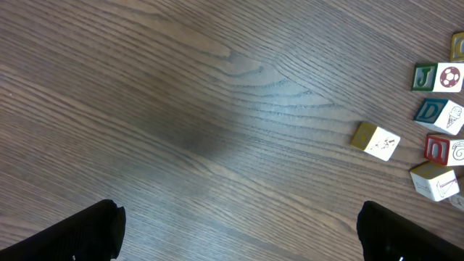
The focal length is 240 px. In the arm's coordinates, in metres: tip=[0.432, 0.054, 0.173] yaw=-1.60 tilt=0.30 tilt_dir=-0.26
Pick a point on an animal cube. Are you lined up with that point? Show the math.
Animal cube: at (374, 140)
Spot straight below the gripper: (221, 134)
Error right in the picture ≈ 0.162 m
Error up in the picture ≈ 0.000 m
Picture right, in the arm's axes = (cos(yaw), sin(yaw)) = (cos(-1.60), sin(-1.60)) = (-0.029, -1.000)
Picture up, in the arm's axes = (-sin(yaw), cos(yaw)) = (1.000, -0.029)
Move = error right × picture right + error up × picture up = 0.162 × (-0.029, -1.000) + 0.000 × (1.000, -0.029) = (-0.005, -0.162) m
New position = tip + move = (0.432, 0.054) + (-0.005, -0.162) = (0.427, -0.108) m
Length of the move = √((-0.005)² + (-0.162)²) = 0.162 m
Lined up (within 0.02 m)? 0.162 ≥ 0.02, so no
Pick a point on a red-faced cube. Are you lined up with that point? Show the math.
Red-faced cube: at (444, 152)
Spot straight below the gripper: (221, 134)
Error right in the picture ≈ 0.252 m
Error up in the picture ≈ -0.017 m
Picture right, in the arm's axes = (cos(yaw), sin(yaw)) = (cos(-1.60), sin(-1.60)) = (-0.029, -1.000)
Picture up, in the arm's axes = (-sin(yaw), cos(yaw)) = (1.000, -0.029)
Move = error right × picture right + error up × picture up = 0.252 × (-0.029, -1.000) + (-0.017) × (1.000, -0.029) = (-0.024, -0.252) m
New position = tip + move = (0.432, 0.054) + (-0.024, -0.252) = (0.408, -0.198) m
Length of the move = √((-0.024)² + (-0.252)²) = 0.253 m
Lined up (within 0.02 m)? 0.253 ≥ 0.02, so no
